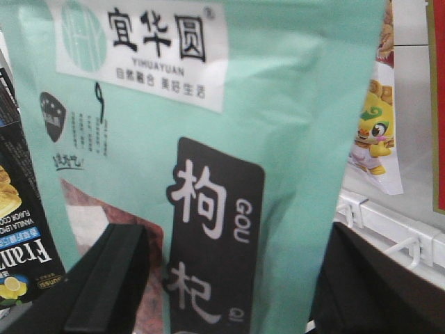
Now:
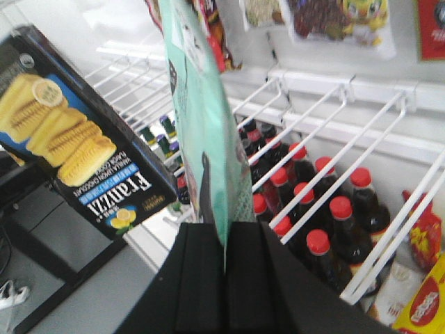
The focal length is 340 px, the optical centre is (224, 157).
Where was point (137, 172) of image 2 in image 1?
[37, 239]
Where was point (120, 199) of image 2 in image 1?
[12, 264]
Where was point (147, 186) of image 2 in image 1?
[46, 259]
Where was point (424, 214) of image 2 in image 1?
out of view
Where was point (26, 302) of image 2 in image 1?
out of view
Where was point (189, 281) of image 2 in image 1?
on the gripper
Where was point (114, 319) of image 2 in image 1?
out of view
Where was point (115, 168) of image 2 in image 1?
[15, 226]
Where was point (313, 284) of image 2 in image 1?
on the gripper
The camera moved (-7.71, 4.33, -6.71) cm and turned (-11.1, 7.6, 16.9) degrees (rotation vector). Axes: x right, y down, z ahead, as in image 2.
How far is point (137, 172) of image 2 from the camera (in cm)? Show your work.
In image 1: (37, 239)
Lens distortion: small
Corrected for the turn = (37, 239) rotated by (11.1, -7.6, -16.9) degrees = (9, 235)
Parallax in x = 9 - 137 = -128 px
Pixels from centre = 9 - 224 = -215 px
Depth = (focal length * move right - pixels from centre * move ahead) / parallax = (340 * (-7.71) - (-215) * (-6.71)) / (-128) = (-2621.4 - 1442.65) / (-128) = -4064.05 / (-128) = 31.8 cm
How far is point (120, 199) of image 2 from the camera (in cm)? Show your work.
In image 1: (12, 264)
Lens distortion: small
Corrected for the turn = (12, 264) rotated by (11.1, -7.6, -16.9) degrees = (-7, 266)
Parallax in x = -7 - 120 = -127 px
Pixels from centre = -7 - 224 = -231 px
Depth = (focal length * move right - pixels from centre * move ahead) / parallax = (340 * (-7.71) - (-231) * (-6.71)) / (-127) = (-2621.4 - 1550.01) / (-127) = -4171.41 / (-127) = 32.8 cm
